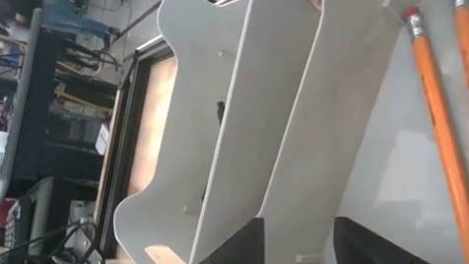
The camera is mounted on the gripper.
To grasp the orange pencil at (459, 189), the jaws have to slide right.
Viewed through the wrist-mounted camera, the orange pencil at (459, 189) is displaced vertically from the gripper's boresight by 1 mm up.
